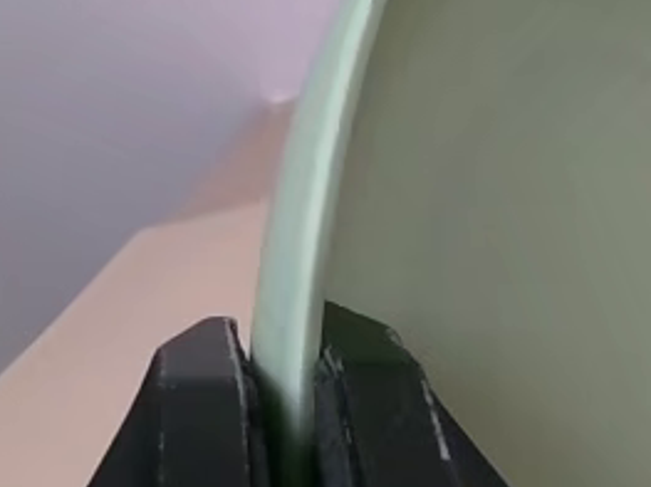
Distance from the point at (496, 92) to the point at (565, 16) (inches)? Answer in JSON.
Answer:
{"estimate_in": 0.7}
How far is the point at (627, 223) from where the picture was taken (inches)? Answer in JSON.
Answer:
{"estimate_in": 6.1}
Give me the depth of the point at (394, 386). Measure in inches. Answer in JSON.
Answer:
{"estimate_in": 3.0}
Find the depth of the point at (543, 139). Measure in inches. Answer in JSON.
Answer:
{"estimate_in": 5.6}
